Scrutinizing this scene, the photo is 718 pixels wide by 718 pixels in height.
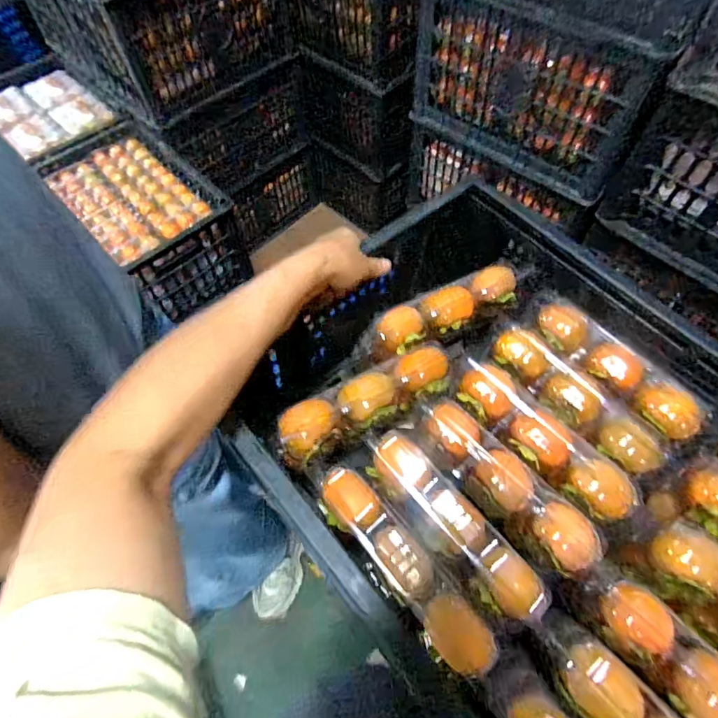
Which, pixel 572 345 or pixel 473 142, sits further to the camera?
pixel 473 142

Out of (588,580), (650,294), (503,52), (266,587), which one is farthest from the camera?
(266,587)

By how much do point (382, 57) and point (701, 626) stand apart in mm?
1252

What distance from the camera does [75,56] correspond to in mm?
1279

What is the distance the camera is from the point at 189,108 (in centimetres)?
116.6

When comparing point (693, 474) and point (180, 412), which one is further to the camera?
point (693, 474)

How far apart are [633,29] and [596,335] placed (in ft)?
1.76

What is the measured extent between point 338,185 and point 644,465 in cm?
132.9

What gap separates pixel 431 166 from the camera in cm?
114.2

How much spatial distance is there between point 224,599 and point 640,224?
1.21m

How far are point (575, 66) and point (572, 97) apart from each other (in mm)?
55

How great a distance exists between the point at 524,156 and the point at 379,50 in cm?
48.9

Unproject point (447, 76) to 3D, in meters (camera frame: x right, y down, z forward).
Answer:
(0.188, -0.609, 0.940)

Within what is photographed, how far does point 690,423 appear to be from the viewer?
433mm

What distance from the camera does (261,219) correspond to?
158.4 cm

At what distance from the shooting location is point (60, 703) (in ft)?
0.52

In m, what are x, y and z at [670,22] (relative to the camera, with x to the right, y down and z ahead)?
(0.444, -0.484, 0.628)

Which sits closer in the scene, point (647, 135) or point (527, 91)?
point (647, 135)

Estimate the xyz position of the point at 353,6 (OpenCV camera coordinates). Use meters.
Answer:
(-0.015, -0.851, 1.039)

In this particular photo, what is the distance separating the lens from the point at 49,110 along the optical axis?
1.25 m

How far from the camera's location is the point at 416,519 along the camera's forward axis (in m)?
0.41

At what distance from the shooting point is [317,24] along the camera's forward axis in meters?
1.13

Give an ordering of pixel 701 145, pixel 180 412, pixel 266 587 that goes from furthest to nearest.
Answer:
1. pixel 266 587
2. pixel 701 145
3. pixel 180 412
